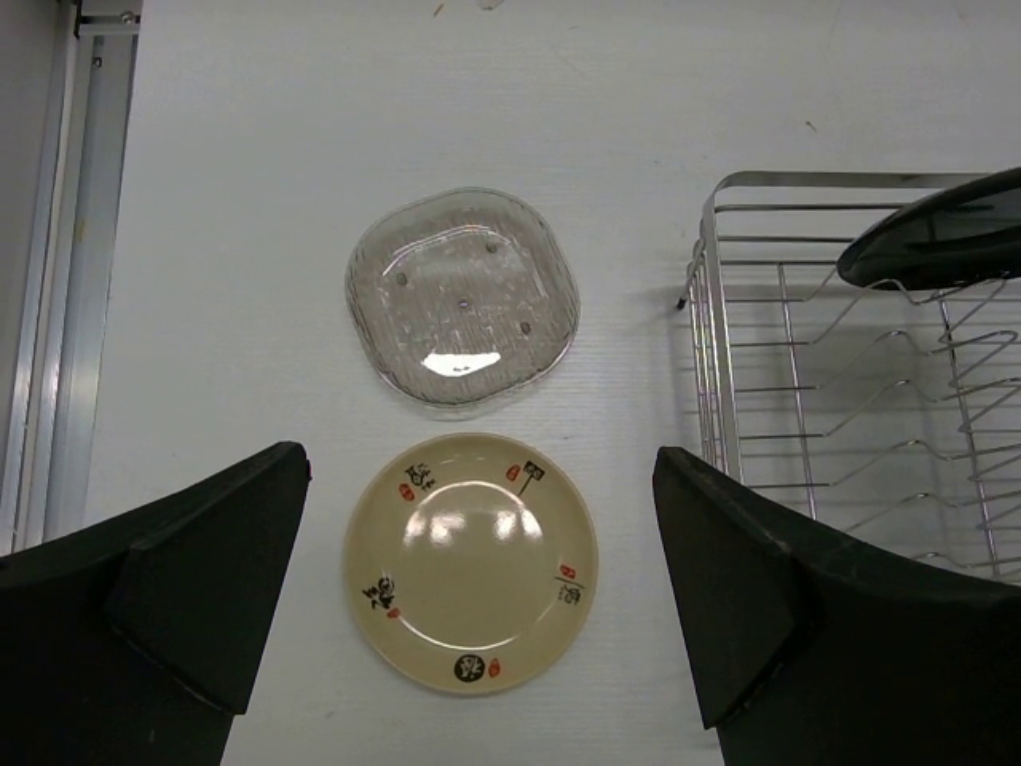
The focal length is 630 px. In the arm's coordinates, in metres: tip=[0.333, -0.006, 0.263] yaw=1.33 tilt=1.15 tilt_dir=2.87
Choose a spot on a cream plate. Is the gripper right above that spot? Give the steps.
Cream plate: pixel (473, 559)
Spot straight below the gripper: (464, 522)
Gap right in the picture ≈ 0.005 m
Gap up in the picture ≈ -0.022 m
Picture right, in the arm's axes = (cos(yaw), sin(yaw)) = (cos(1.33), sin(1.33)) = (0.238, 0.971)
Picture up, in the arm's axes = (-sin(yaw), cos(yaw)) = (-0.971, 0.238)
Move = gap right × picture right + gap up × picture up = 0.005 × (0.238, 0.971) + (-0.022) × (-0.971, 0.238) = (0.023, 0.000) m
Goal = tip + move = (0.333, -0.006) + (0.023, 0.000) = (0.356, -0.006) m
Distance to move = √(0.023² + 0.000²) = 0.023 m
Lined up (within 0.02 m)? 0.023 ≥ 0.02, so no
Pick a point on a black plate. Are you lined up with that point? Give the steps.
Black plate: pixel (954, 238)
Spot straight below the gripper: (464, 522)
Gap right in the picture ≈ 0.236 m
Gap up in the picture ≈ 0.129 m
Picture right, in the arm's axes = (cos(yaw), sin(yaw)) = (cos(1.33), sin(1.33)) = (0.238, 0.971)
Picture up, in the arm's axes = (-sin(yaw), cos(yaw)) = (-0.971, 0.238)
Move = gap right × picture right + gap up × picture up = 0.236 × (0.238, 0.971) + 0.129 × (-0.971, 0.238) = (-0.069, 0.260) m
Goal = tip + move = (0.333, -0.006) + (-0.069, 0.260) = (0.264, 0.254) m
Distance to move = √((-0.069)² + 0.260²) = 0.269 m
Lined up (within 0.02 m)? 0.269 ≥ 0.02, so no
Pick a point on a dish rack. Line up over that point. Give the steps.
Dish rack: pixel (863, 407)
Spot straight below the gripper: (464, 522)
Gap right in the picture ≈ 0.268 m
Gap up in the picture ≈ 0.076 m
Picture right, in the arm's axes = (cos(yaw), sin(yaw)) = (cos(1.33), sin(1.33)) = (0.238, 0.971)
Picture up, in the arm's axes = (-sin(yaw), cos(yaw)) = (-0.971, 0.238)
Move = gap right × picture right + gap up × picture up = 0.268 × (0.238, 0.971) + 0.076 × (-0.971, 0.238) = (-0.010, 0.278) m
Goal = tip + move = (0.333, -0.006) + (-0.010, 0.278) = (0.323, 0.272) m
Distance to move = √((-0.010)² + 0.278²) = 0.278 m
Lined up before the move (within 0.02 m)? 0.278 ≥ 0.02, so no
